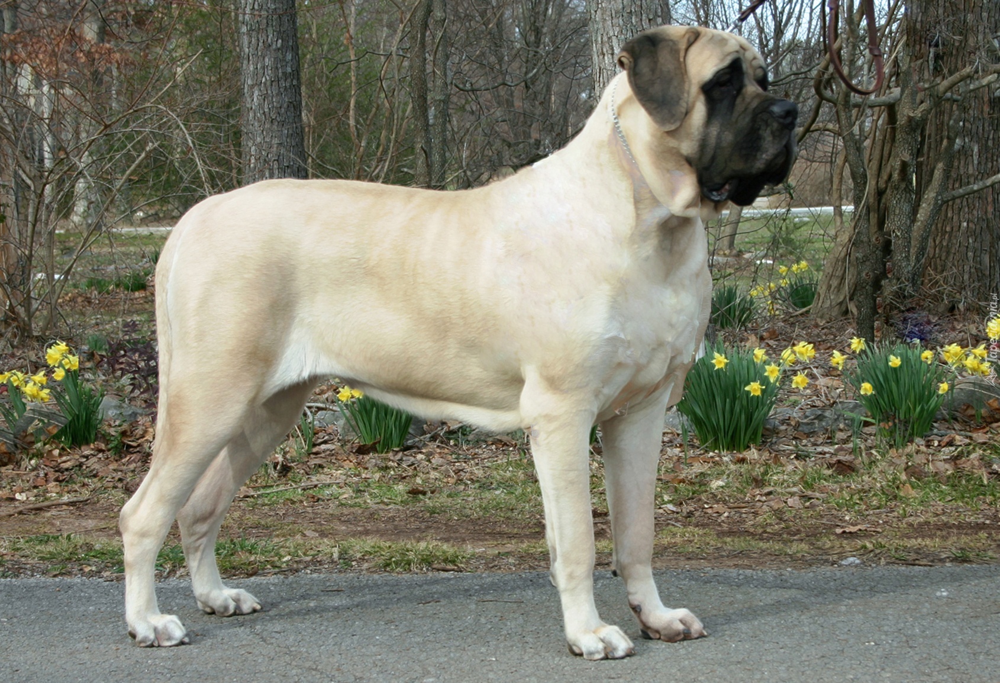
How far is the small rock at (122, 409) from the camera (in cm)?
684.4
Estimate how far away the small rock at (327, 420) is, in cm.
671.9
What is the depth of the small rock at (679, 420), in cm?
633.2
